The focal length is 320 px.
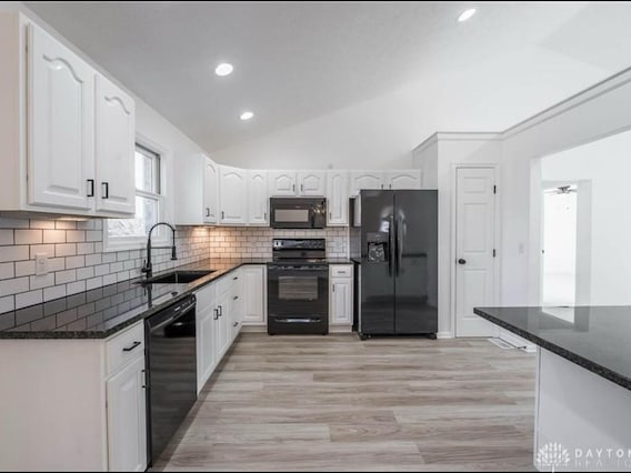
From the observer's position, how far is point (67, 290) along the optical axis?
1663 mm

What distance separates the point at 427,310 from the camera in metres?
3.51

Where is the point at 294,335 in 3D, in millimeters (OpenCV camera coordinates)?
(-237, 1124, 3630)

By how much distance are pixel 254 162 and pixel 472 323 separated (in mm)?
3274

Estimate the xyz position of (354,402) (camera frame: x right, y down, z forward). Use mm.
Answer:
(263, 1123, 2187)

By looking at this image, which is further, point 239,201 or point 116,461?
point 239,201

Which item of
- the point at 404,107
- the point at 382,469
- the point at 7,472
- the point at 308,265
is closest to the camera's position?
the point at 7,472

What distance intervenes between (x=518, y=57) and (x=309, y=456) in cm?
227

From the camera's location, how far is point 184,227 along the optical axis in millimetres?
3359

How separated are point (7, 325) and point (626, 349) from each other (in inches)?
81.8

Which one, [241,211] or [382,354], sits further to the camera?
[241,211]

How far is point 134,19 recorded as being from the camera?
4.02ft

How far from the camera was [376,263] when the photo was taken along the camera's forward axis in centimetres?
348

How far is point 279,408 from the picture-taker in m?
2.11

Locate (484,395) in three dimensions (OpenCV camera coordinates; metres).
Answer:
(1.20, 1.13, 2.33)

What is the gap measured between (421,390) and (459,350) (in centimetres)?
106

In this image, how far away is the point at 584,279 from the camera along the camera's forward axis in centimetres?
417

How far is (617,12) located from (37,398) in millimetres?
2207

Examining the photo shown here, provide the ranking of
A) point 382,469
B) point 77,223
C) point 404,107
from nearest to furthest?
point 382,469 → point 77,223 → point 404,107

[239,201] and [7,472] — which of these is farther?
[239,201]

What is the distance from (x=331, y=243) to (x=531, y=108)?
2.67 meters

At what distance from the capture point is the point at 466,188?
3.56m

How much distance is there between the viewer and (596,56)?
5.22ft
